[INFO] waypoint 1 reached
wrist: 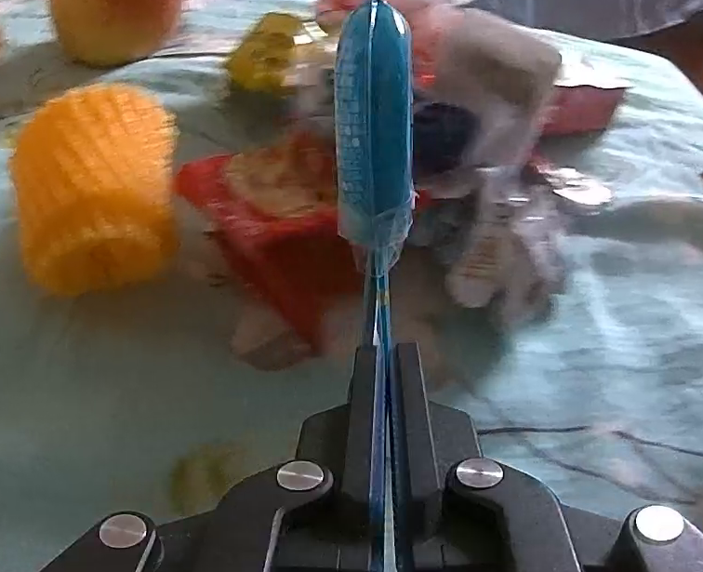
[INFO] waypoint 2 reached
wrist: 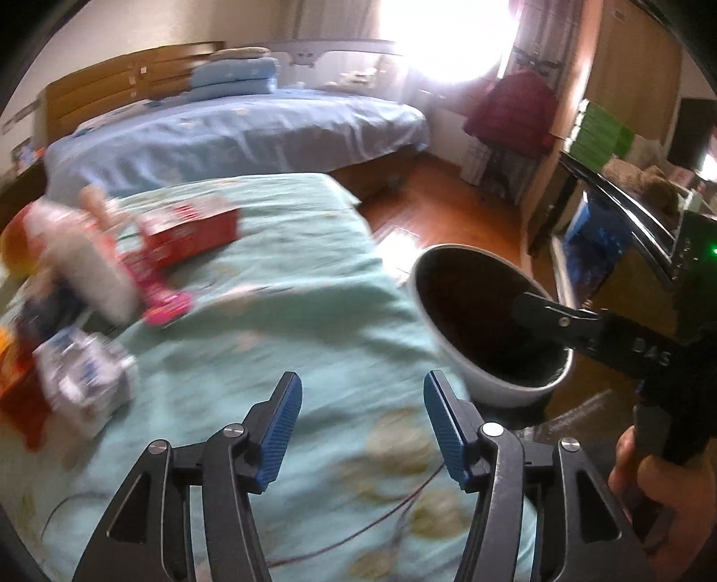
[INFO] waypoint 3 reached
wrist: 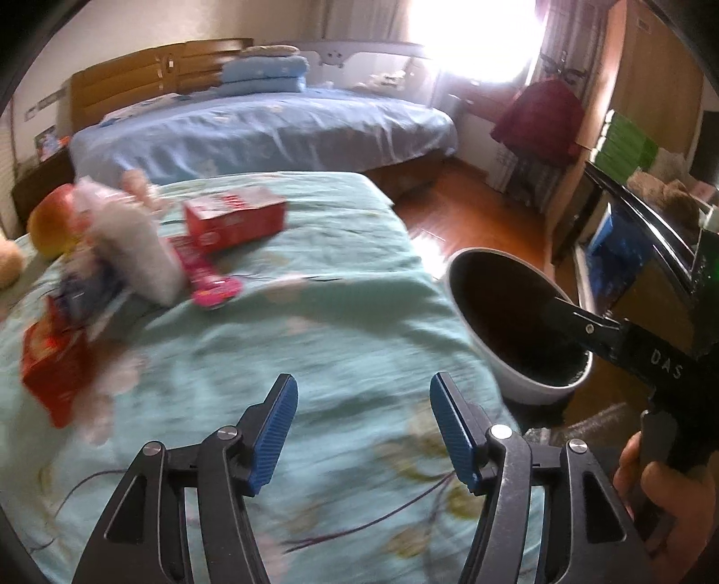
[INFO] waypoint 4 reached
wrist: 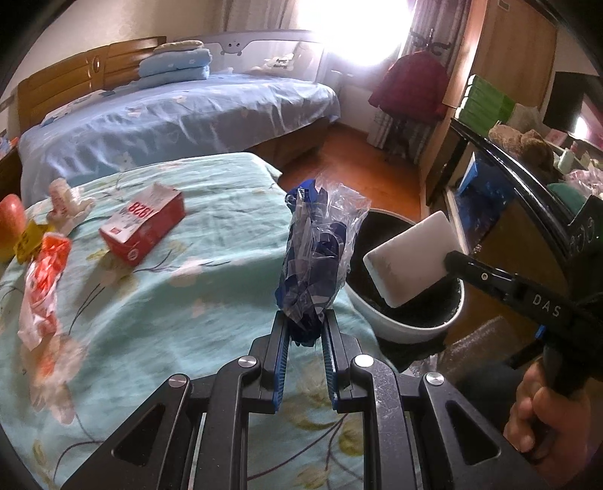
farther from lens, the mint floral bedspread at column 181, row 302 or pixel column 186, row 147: Pixel column 186, row 147.
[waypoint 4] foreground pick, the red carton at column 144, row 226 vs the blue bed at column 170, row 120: The red carton.
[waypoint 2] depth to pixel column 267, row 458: 68 millimeters.
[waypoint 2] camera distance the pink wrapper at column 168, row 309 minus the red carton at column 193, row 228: -22 millimeters.
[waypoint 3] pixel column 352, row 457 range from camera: 119 millimeters.
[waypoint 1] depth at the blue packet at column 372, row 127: 103 millimeters.
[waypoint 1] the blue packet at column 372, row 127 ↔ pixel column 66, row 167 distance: 110 millimeters.
